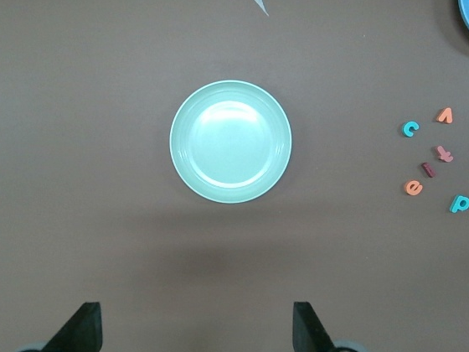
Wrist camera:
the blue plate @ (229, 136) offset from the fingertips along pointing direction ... 0.389 m.
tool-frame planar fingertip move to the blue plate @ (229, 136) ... Right: 0.028 m, up: 0.112 m.
